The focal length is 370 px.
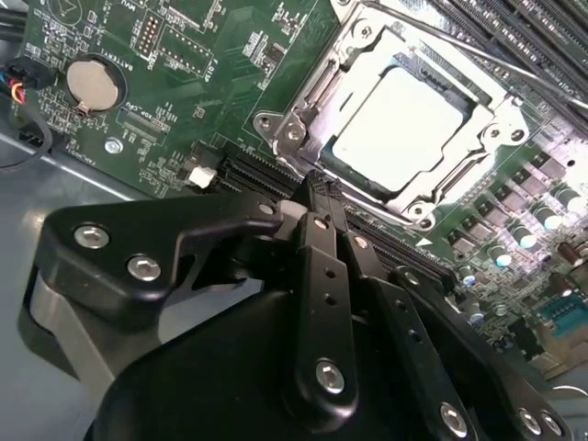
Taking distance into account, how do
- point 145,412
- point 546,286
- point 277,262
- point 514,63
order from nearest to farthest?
point 145,412
point 277,262
point 514,63
point 546,286

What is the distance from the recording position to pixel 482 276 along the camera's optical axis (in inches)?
7.84

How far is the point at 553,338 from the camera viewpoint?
212 mm

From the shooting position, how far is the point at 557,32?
13.2 cm

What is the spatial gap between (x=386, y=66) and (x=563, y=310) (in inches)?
7.02

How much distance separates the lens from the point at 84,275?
65mm

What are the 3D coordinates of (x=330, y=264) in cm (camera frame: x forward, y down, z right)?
(9.7, 1.2, 1.0)

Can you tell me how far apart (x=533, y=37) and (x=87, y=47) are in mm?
170

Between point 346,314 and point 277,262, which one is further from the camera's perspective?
point 277,262

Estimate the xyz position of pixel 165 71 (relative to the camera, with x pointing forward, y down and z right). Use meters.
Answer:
(0.146, -0.059, -0.051)

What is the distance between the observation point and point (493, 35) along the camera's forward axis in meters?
0.133

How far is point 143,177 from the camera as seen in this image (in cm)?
17.3

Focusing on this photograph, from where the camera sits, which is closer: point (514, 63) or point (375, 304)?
point (375, 304)

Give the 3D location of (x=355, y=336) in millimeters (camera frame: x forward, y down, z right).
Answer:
(86, 28, 15)

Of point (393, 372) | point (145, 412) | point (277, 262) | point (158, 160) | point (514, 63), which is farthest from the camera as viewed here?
point (158, 160)

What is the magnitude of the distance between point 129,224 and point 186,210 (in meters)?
0.016

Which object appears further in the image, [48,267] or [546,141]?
[546,141]

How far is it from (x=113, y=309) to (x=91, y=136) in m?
0.124

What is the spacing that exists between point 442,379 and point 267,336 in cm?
3.6

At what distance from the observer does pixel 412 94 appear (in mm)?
140

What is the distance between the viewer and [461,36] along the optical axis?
135 millimetres

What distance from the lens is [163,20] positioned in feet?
0.445

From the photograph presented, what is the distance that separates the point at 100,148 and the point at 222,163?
0.061 meters
